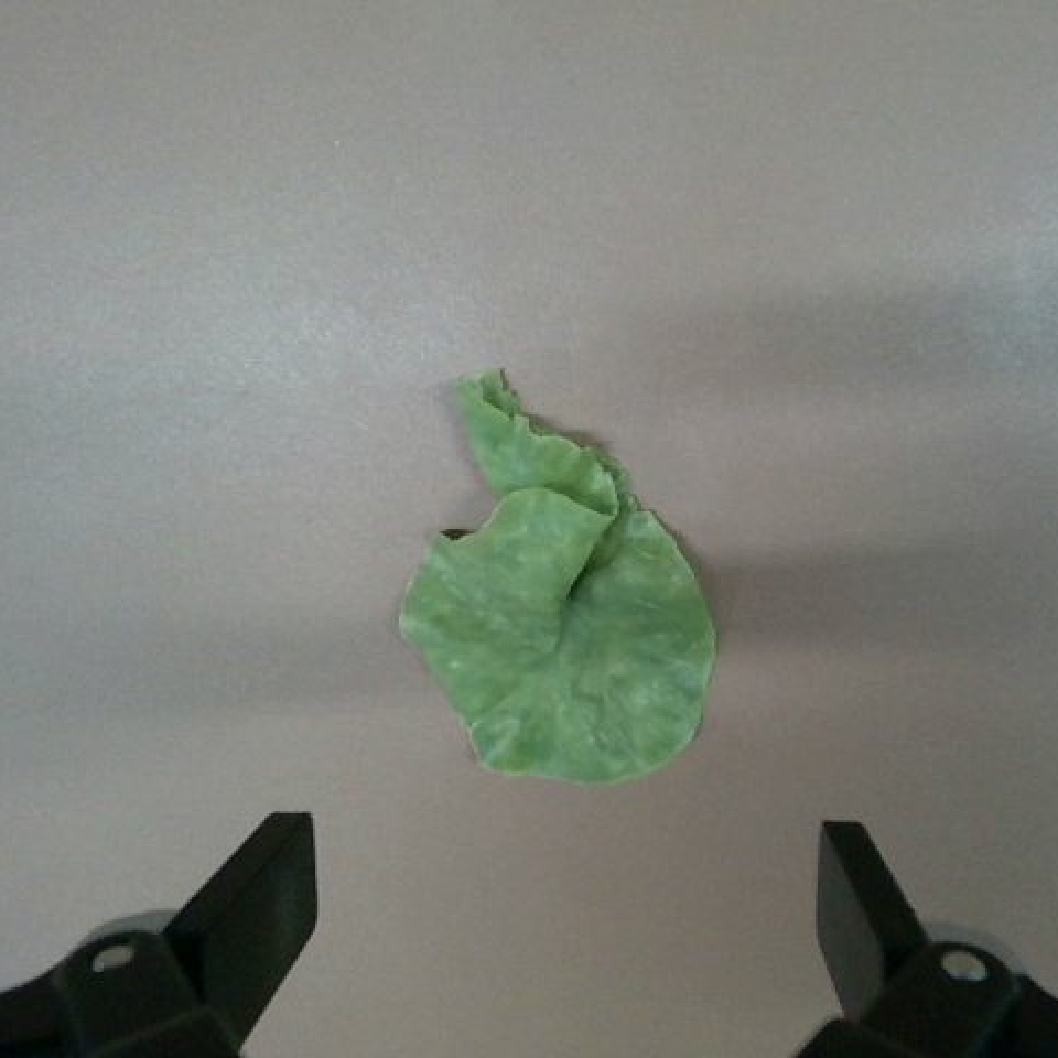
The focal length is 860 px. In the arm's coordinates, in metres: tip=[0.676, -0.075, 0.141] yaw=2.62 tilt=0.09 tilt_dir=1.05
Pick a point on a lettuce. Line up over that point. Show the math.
Lettuce: at (563, 622)
Where the gripper would land: (592, 639)
Offset right in the picture ≈ -0.010 m
Offset up in the picture ≈ 0.007 m
Picture right, in the arm's axes = (cos(yaw), sin(yaw)) = (cos(2.62), sin(2.62)) = (-0.867, 0.498)
Picture up, in the arm's axes = (-sin(yaw), cos(yaw)) = (-0.498, -0.867)
Move = offset right * picture right + offset up * picture up = -0.010 * (-0.867, 0.498) + 0.007 * (-0.498, -0.867) = (0.005, -0.011) m
Target = tip + move = (0.676, -0.075) + (0.005, -0.011) = (0.681, -0.086) m
Distance to move = sqrt(0.005^2 + (-0.011)^2) = 0.012 m
Lined up before moving (within 0.02 m)? 0.012 < 0.02, so yes
